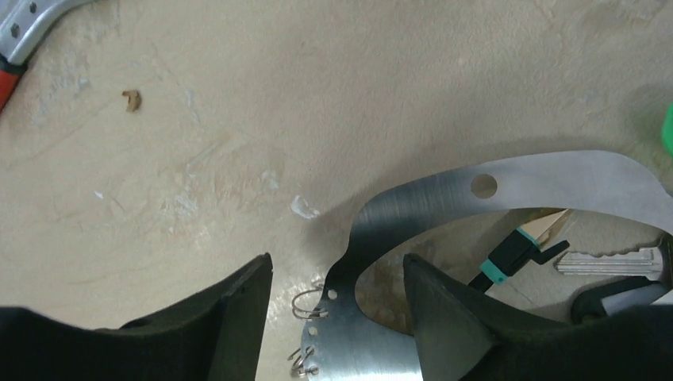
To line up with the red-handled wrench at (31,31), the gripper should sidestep left.
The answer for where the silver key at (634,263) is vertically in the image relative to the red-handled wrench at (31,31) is down.
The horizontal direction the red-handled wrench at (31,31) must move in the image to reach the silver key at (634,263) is right.
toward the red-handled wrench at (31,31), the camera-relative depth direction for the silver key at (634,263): farther
